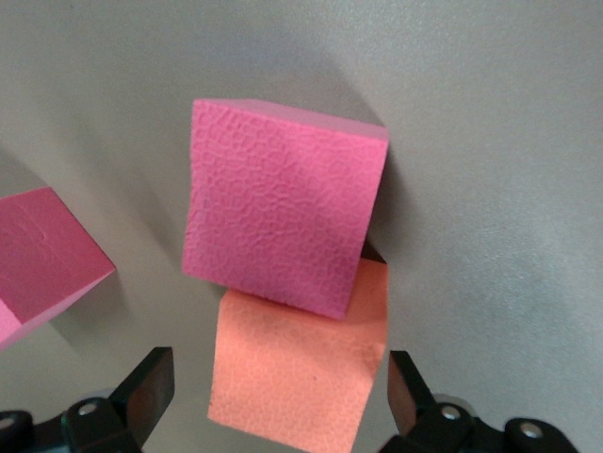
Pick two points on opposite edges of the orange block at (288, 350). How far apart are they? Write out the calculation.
Real size ≈ 5.9 cm
Edges: (216, 343), (379, 360)
Apparent size = √((379 − 216)² + (360 − 343)²) = 164 px
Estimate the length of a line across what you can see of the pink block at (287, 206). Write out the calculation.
Real size ≈ 5.7 cm
Edges: (192, 186), (368, 224)
Apparent size = √((368 − 192)² + (224 − 186)²) = 180 px
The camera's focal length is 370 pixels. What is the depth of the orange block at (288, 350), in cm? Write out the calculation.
Depth = focal length × real size / apparent size = 370 × 5.9 / 164 = 13.3 cm
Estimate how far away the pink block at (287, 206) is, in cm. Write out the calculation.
Depth = focal length × real size / apparent size = 370 × 5.7 / 180 = 11.7 cm
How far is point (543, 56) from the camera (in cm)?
13.5
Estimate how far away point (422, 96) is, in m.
0.15
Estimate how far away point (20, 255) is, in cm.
17.4
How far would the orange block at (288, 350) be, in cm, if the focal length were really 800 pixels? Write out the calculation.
Depth = focal length × real size / apparent size = 800 × 5.9 / 164 = 28.8 cm
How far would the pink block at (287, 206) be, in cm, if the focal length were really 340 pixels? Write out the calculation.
Depth = focal length × real size / apparent size = 340 × 5.7 / 180 = 10.8 cm
